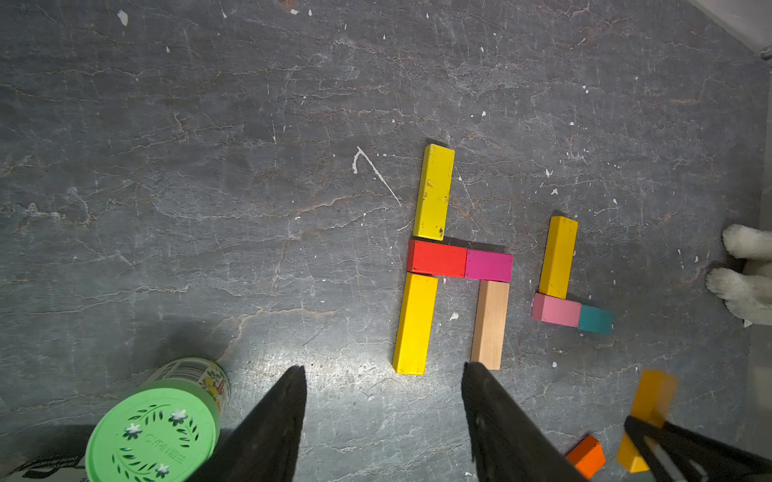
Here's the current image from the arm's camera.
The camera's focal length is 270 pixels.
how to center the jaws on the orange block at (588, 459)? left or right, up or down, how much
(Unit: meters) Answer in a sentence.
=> Before approaching the orange block at (588, 459), the arm must first move 0.248 meters to the right and 0.293 meters down.
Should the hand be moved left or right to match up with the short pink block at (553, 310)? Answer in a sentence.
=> To reach the short pink block at (553, 310), the hand has to go right.
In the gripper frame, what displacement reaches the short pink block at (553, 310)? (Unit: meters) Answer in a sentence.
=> Measured from the fingertips in the gripper frame, the short pink block at (553, 310) lies 0.197 meters to the right, 0.131 meters down and 0.180 meters forward.
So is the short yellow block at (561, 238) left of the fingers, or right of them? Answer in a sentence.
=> Horizontally, the short yellow block at (561, 238) is offset from the gripper to the right.
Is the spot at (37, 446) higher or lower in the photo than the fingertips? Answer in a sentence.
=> In the photo, the spot at (37, 446) appears lower than the fingertips.
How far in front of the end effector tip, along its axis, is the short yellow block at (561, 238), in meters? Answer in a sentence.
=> For the fingertips to be even with the short yellow block at (561, 238), the arm must advance 0.222 meters.
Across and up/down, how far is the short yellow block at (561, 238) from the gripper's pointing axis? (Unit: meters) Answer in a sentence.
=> The in-plane displacement from the gripper axis to the short yellow block at (561, 238) amounts to 0.211 meters to the right and 0.064 meters down.
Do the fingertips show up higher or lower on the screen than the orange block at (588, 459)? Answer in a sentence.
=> The fingertips are higher in the image.
